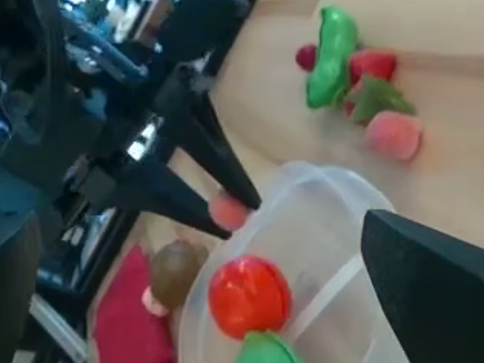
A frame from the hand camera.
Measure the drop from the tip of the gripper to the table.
approx. 7 inches

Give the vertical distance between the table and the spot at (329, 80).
approx. 1 inch

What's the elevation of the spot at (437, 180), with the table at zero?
approx. 0 inches

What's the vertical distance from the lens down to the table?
approx. 8 inches

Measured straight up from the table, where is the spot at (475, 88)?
approx. 0 inches

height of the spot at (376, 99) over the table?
approx. 1 inch

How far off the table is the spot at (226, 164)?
approx. 4 inches

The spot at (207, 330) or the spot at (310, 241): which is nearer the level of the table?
the spot at (310, 241)

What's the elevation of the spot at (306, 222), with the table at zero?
approx. 1 inch

